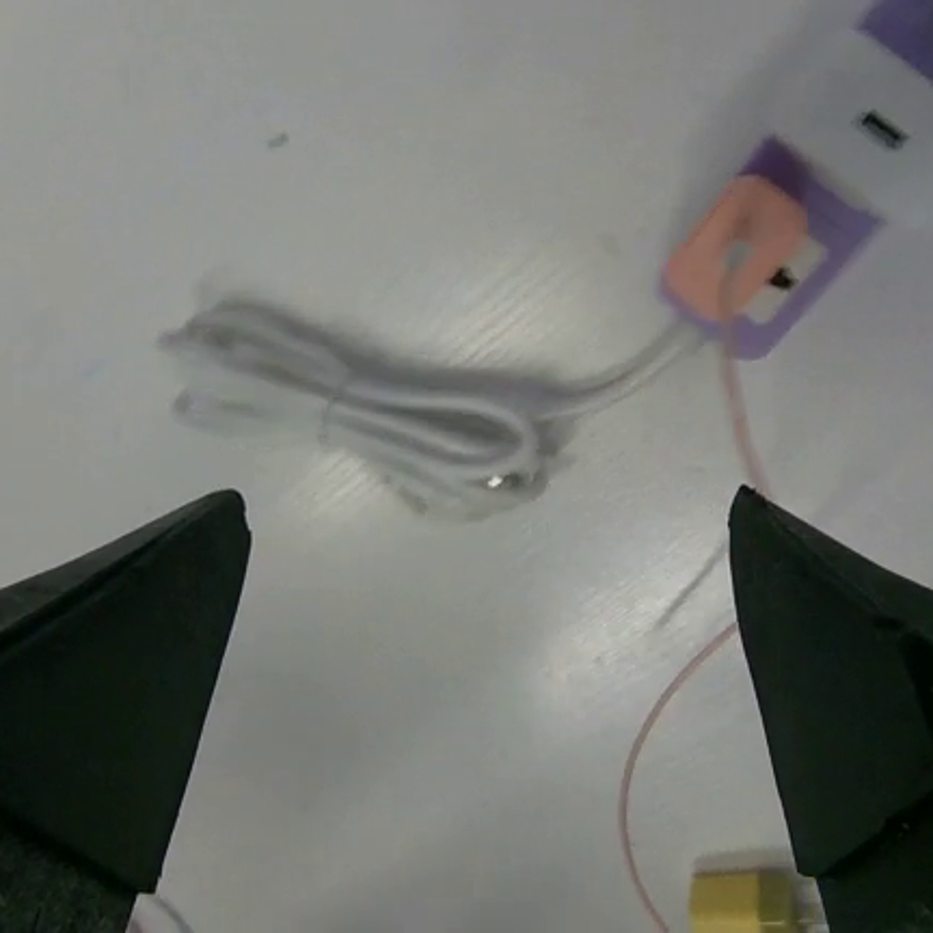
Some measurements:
Prompt: A rangefinder aimed at the white charger accidentally measured the yellow plug instead. Is the resulting reading for the white charger too high or too low?
[a] too high [b] too low
Response: a

Prompt: To set a sponge in the opposite half of the image from the white charger, should the robot put it in the left or right half?
[a] left [b] right
Response: a

Prompt: Which side edge of the image, right or left, would the white charger reach if pushed sideways along the longest route out?
[a] right [b] left
Response: b

Prompt: Pushing the yellow plug from its right side in the image, would it travel toward the edge or the middle of the photo?
[a] the edge [b] the middle
Response: b

Prompt: Should a centred tool travel towards or away from the left side of the frame to grab the yellow plug?
[a] towards [b] away from
Response: b

